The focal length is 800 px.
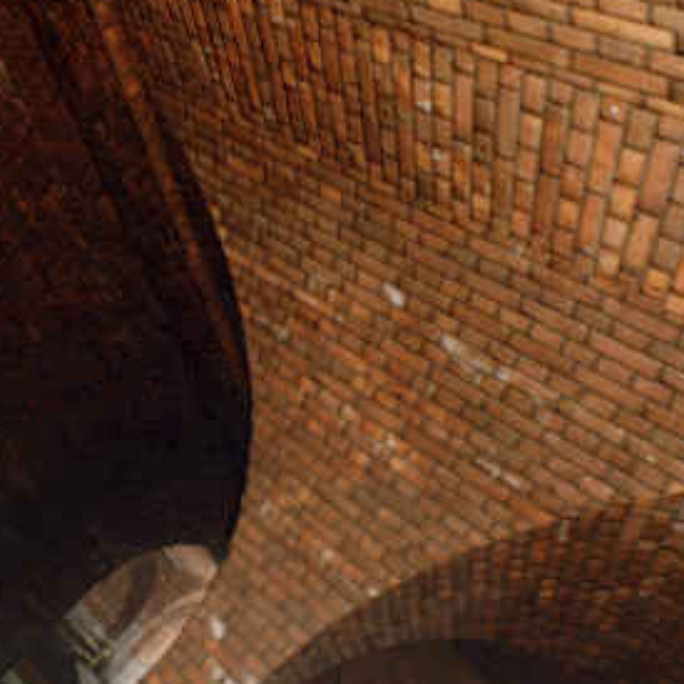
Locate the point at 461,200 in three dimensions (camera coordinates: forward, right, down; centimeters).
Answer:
(358, 47, -58)

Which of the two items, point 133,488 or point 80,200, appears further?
point 133,488

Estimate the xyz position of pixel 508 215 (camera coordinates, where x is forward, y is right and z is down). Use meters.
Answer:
(3.46, 0.64, -0.50)

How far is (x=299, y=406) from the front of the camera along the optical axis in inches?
182

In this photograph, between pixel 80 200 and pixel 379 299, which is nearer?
pixel 379 299

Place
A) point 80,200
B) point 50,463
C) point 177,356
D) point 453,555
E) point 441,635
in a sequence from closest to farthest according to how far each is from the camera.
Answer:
point 453,555 → point 441,635 → point 80,200 → point 177,356 → point 50,463

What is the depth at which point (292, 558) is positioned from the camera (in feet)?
14.8

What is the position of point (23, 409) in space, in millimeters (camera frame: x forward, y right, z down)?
(8602, -3665, 779)

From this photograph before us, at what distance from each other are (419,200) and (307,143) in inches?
26.5

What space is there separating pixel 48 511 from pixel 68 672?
14.3 m

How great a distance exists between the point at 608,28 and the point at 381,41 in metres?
0.96

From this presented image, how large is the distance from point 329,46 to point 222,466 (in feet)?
24.2

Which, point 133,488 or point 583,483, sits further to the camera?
point 133,488

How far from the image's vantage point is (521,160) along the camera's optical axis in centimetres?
320

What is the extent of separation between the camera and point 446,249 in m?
3.82

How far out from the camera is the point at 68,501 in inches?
399

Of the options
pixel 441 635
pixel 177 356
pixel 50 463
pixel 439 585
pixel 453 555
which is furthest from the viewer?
pixel 50 463

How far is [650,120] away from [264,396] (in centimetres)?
266

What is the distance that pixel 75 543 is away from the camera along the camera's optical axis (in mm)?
10126

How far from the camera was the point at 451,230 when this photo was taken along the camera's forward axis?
374cm

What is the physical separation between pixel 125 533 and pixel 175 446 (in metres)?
1.49

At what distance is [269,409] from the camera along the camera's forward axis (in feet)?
15.5

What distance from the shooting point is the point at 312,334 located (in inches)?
179
